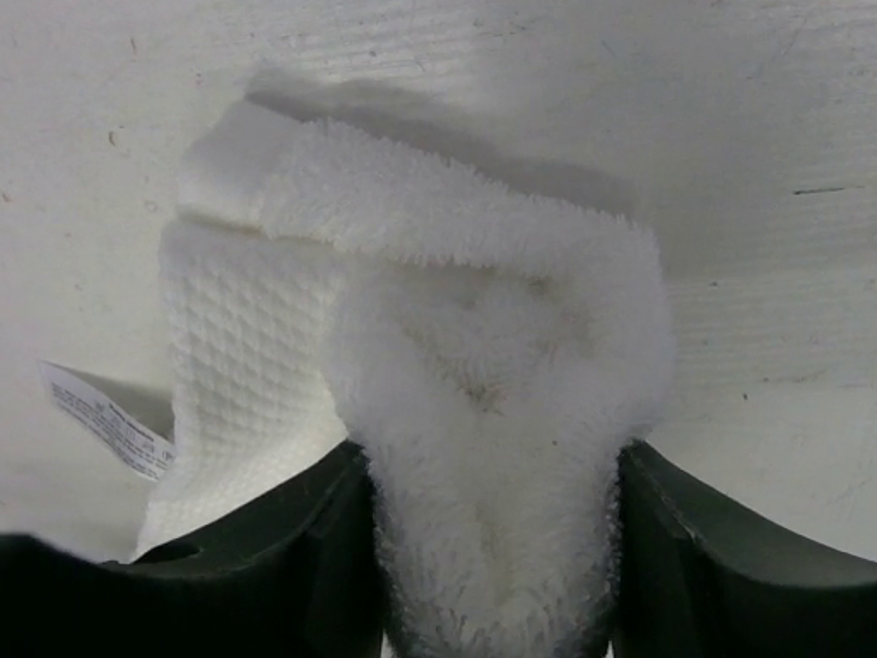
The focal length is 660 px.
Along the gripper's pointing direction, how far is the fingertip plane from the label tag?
5.5 centimetres
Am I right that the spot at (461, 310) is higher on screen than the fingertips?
Yes
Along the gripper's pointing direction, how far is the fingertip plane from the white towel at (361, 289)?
0.5 centimetres
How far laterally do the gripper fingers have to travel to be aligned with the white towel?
Left by 2.5 centimetres
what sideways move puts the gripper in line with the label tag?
Left by 15.4 centimetres
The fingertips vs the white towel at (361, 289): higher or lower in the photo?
Lower
